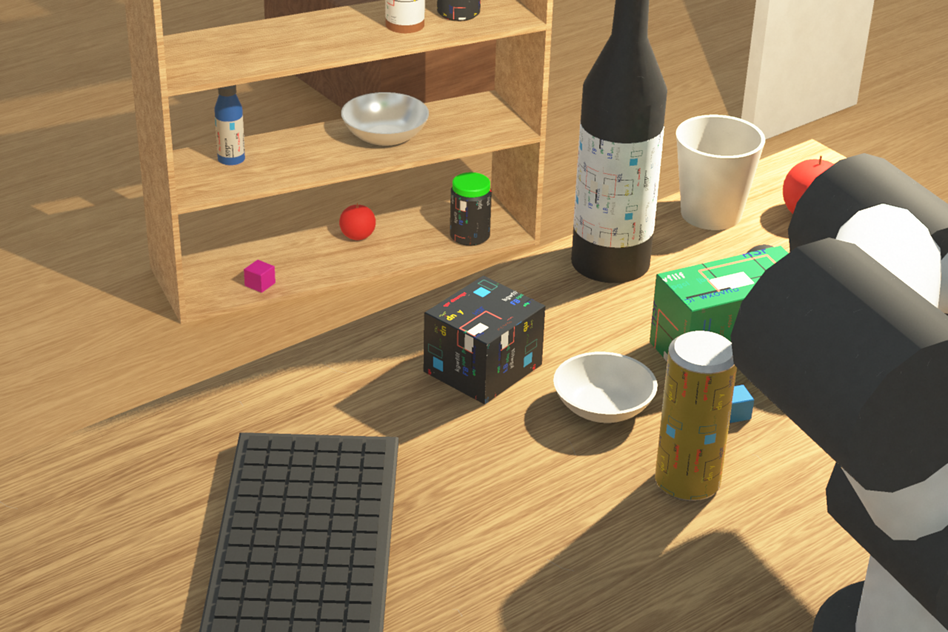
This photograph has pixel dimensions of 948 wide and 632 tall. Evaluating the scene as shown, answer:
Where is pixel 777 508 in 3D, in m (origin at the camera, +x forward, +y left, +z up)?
(1.385, -0.241, -0.153)

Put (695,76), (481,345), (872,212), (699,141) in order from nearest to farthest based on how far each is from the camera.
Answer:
(872,212), (481,345), (699,141), (695,76)

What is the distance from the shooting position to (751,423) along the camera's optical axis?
1.474m

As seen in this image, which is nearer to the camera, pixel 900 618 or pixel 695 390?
pixel 900 618

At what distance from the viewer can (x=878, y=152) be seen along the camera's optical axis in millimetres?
3466

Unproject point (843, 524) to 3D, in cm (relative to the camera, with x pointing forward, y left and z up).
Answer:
(117.3, -24.8, -14.0)

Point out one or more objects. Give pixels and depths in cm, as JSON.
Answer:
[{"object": "box", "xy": [483, 339], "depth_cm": 145.5}, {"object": "can", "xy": [695, 415], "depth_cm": 133.6}]

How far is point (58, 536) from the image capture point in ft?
4.387

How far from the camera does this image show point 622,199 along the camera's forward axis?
62.73 inches

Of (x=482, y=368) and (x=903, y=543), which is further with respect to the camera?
(x=482, y=368)

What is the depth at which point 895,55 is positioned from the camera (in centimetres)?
382.8

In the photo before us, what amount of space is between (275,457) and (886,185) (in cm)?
52.1

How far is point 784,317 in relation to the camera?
1009 millimetres

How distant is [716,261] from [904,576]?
47.8cm

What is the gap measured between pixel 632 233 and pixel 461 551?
1.354 feet

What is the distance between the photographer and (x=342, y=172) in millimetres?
2906

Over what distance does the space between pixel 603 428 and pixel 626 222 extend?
234 mm

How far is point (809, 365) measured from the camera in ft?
3.239
